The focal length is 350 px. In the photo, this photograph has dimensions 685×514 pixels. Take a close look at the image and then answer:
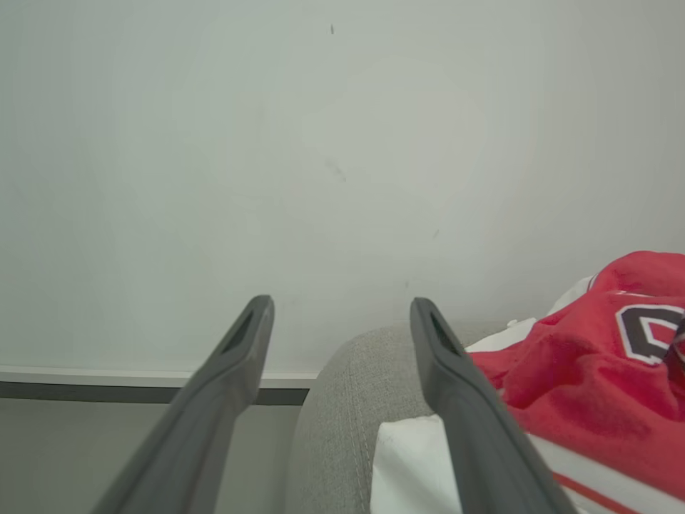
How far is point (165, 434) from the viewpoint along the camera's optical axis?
2.39 inches

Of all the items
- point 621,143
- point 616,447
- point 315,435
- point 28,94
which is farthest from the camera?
point 621,143

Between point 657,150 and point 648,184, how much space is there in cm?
5.0

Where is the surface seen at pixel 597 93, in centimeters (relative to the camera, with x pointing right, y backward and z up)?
(34.4, -46.8, 22.2)

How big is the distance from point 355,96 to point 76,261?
0.45m

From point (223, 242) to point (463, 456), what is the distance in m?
0.48

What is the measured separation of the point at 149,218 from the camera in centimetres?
48.2

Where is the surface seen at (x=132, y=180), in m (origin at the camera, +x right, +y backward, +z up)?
(-0.275, -0.461, 0.100)

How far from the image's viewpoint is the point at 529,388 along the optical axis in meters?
0.15

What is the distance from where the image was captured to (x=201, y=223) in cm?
49.1

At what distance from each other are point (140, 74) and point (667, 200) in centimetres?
77.6

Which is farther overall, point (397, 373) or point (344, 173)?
point (344, 173)

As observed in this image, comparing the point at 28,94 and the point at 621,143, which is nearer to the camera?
the point at 28,94

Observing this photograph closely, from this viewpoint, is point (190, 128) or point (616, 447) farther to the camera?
point (190, 128)

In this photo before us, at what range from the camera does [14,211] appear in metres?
0.46

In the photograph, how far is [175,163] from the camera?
45.8 centimetres

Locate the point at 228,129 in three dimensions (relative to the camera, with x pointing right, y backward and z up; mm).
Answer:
(-144, -450, 160)

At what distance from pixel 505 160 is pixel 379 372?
386 mm

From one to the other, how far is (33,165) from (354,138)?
0.41 metres

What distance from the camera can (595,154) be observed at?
502mm

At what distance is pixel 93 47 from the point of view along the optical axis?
0.40m

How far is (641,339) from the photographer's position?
0.13 meters

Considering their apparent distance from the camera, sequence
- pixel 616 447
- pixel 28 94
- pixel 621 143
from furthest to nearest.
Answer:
1. pixel 621 143
2. pixel 28 94
3. pixel 616 447
